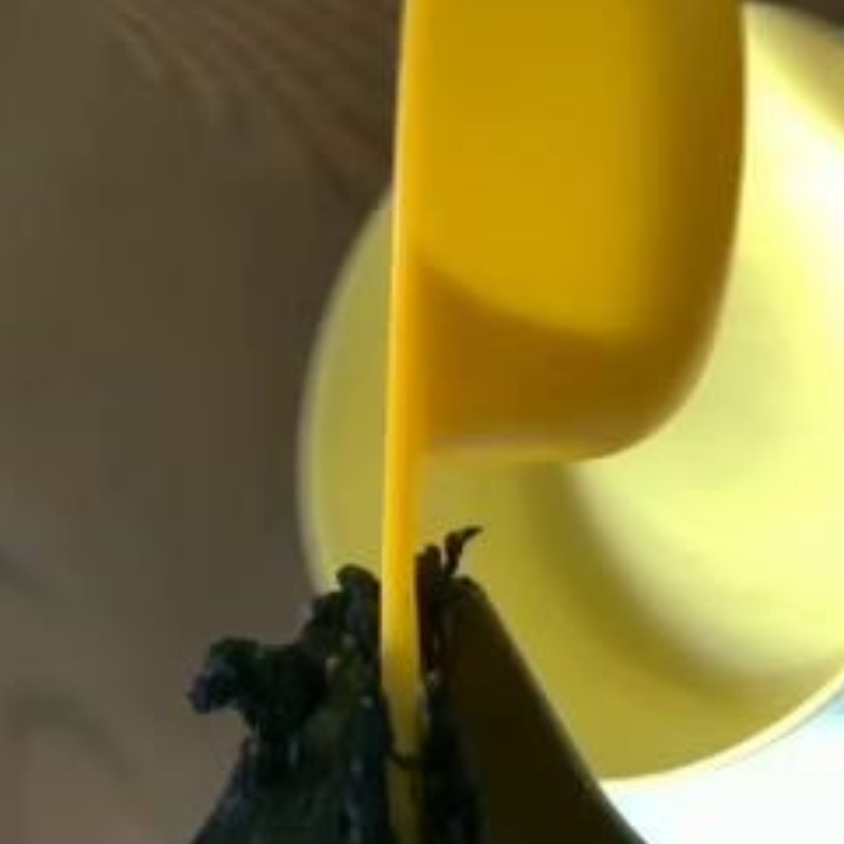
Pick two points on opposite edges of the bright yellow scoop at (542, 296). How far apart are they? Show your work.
Physical span ≈ 2.8 cm
Edges: (393, 290), (715, 305)
Apparent span = √((715 − 393)² + (305 − 290)²) = 322 px
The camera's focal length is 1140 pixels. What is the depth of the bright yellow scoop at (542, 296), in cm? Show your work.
Distance = focal length × physical span ÷ apparent span = 1140 × 2.8 ÷ 322 = 9.9 cm
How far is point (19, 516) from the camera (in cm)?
45.1
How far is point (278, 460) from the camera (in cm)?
34.6
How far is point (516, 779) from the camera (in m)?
0.064
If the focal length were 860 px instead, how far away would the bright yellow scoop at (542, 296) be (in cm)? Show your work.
Distance = focal length × physical span ÷ apparent span = 860 × 2.8 ÷ 322 = 7.5 cm
